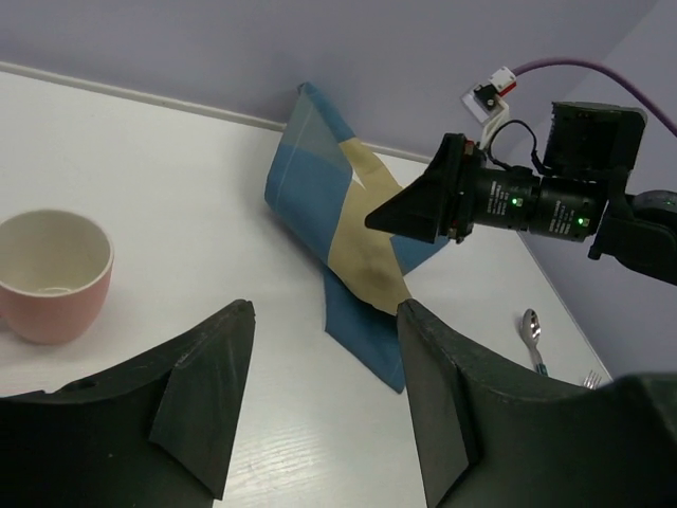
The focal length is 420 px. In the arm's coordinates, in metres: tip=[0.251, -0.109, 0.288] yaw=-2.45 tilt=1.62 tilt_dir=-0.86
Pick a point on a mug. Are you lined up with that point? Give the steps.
Mug: pixel (55, 253)
Spot straight below the gripper: (181, 485)
Offset right in the picture ~ -0.153 m
Offset up in the picture ~ 0.150 m
Picture right, in the arm's axes = (cos(yaw), sin(yaw)) = (cos(-2.45), sin(-2.45)) = (-0.770, -0.638)
Picture up, in the arm's axes = (-sin(yaw), cos(yaw)) = (0.638, -0.770)
Move = offset right * picture right + offset up * picture up = -0.153 * (-0.770, -0.638) + 0.150 * (0.638, -0.770) = (0.214, -0.018) m
Target = tip + move = (0.251, -0.109) + (0.214, -0.018) = (0.465, -0.127) m
Distance to move = sqrt(0.214**2 + (-0.018)**2) = 0.215 m
Lined up (within 0.02 m)? 0.215 >= 0.02, so no
